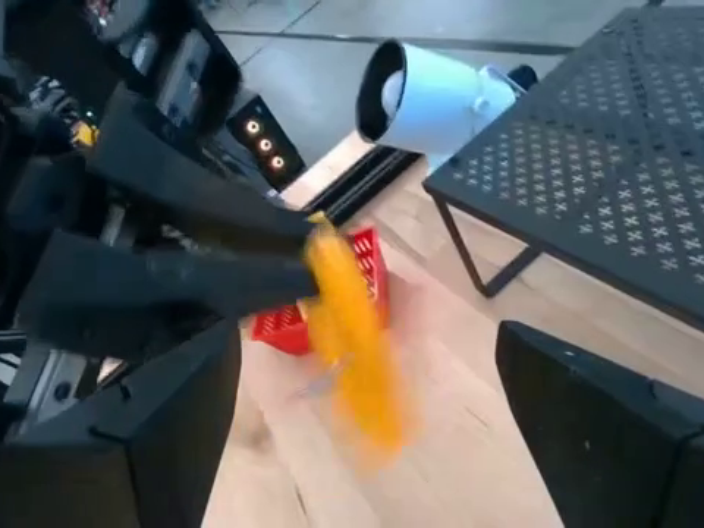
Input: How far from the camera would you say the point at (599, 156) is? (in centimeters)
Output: 31.3
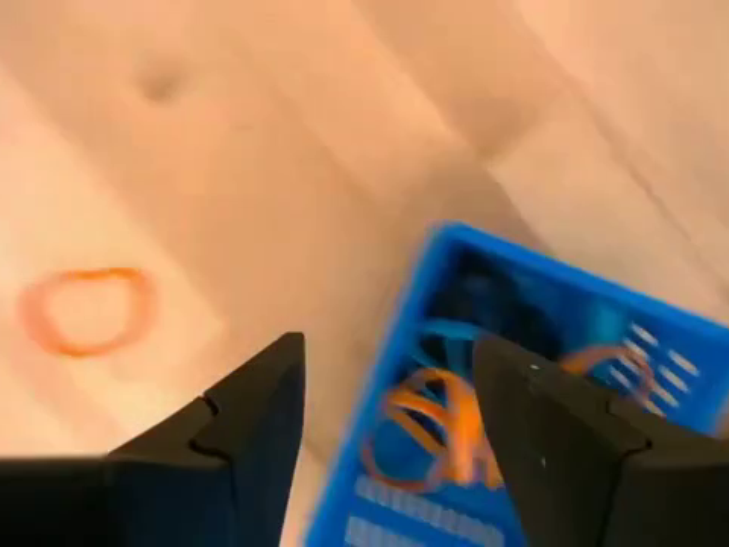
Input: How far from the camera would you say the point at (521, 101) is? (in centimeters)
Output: 20.7
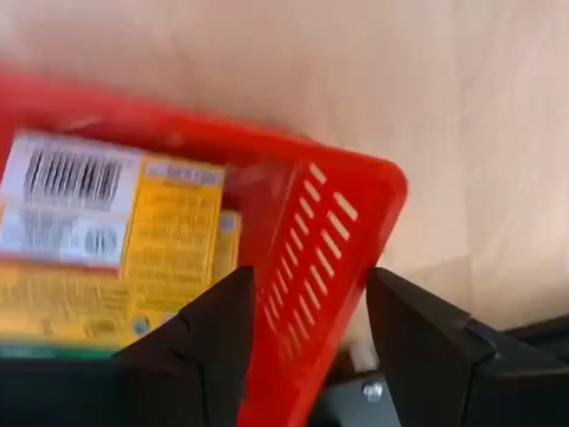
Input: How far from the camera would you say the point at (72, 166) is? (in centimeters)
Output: 12.1
